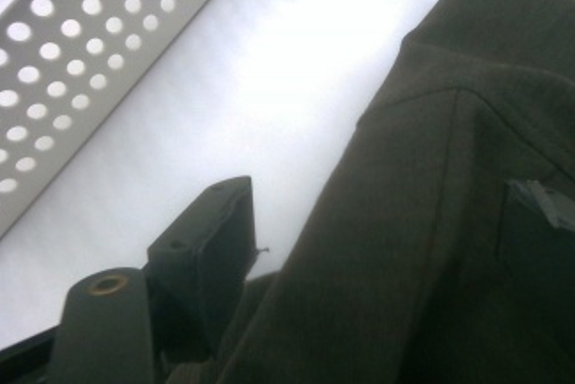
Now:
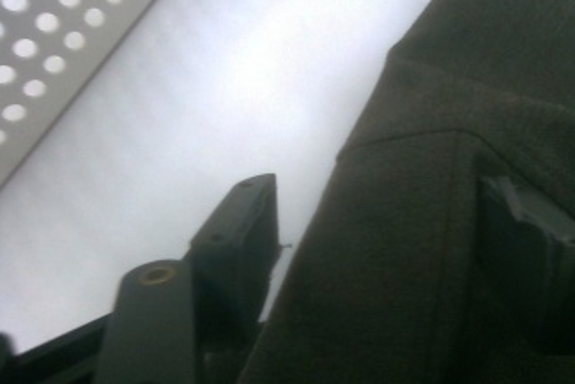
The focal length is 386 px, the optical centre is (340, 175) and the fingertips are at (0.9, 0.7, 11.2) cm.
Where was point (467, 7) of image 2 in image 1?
[472, 3]
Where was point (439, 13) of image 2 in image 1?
[447, 7]
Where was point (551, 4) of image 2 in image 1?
[545, 1]
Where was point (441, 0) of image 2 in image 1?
out of view
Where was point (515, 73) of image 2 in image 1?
[515, 59]
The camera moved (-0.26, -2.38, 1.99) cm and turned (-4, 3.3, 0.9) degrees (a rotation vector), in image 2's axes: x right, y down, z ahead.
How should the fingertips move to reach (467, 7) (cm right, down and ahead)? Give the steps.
Match in image 1: (472, 3)
Lens distortion: small
With the camera's turn undone = (472, 3) rotated by (4, -3.3, -0.9) degrees = (449, -29)
Parallax in y = -29 - 7 = -36 px
Pixels from centre = -29 - 175 = -204 px
Depth = (focal length · move down - pixels from centre · move ahead) / parallax = (386 · (-2.38) - (-204) · 1.99) / (-36) = (-918.68 - (-405.96)) / (-36) = -512.72 / (-36) = 14.2 cm
Right of the camera = (x - centre x) · depth / focal length = (467 - 340) · 14.2 / 386 = 4.7 cm
Down from the camera = (y - centre y) · depth / focal length = (7 - 175) · 14.2 / 386 = -6.2 cm
Offset = (right, down, depth) - fingertips = (4.7, -6.2, 14.2) - (0.9, 0.7, 11.2) = (3.8, -6.9, 3.0) cm
Between the fingers? no
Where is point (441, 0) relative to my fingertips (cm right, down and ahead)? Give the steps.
Match in image 1: out of view, so can't triangulate
Depth ≈ 15.3 cm
Right of the camera = (x - centre x) · depth / focal length = (441 - 340) · 15.3 / 386 = 4.0 cm
Down from the camera = (y - centre y) · depth / focal length = (0 - 175) · 15.3 / 386 = -6.9 cm
Offset = (right, down, depth) - fingertips = (4.0, -6.9, 15.3) - (0.9, 0.7, 11.2) = (3.1, -7.6, 4.1) cm
Between the fingers? no
